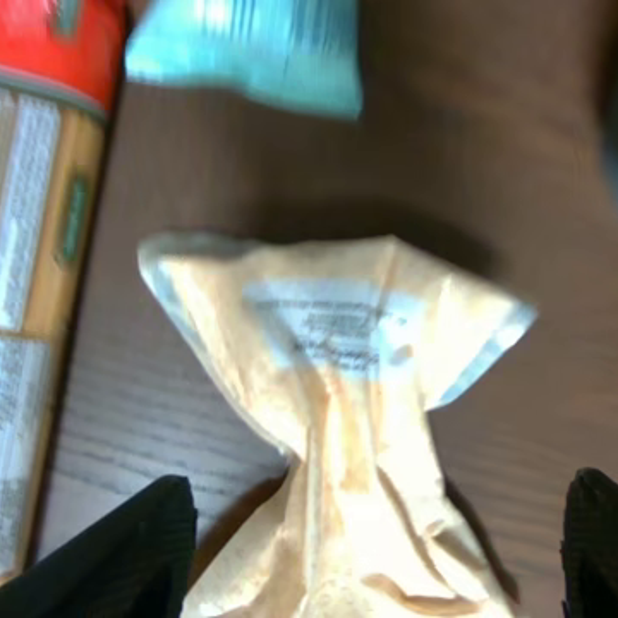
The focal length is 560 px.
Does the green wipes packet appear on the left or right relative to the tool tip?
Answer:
left
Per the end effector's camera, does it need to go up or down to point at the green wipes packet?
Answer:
up
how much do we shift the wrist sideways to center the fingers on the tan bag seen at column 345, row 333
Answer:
left 0.3 centimetres
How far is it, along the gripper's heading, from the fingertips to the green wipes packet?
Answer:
14.9 centimetres
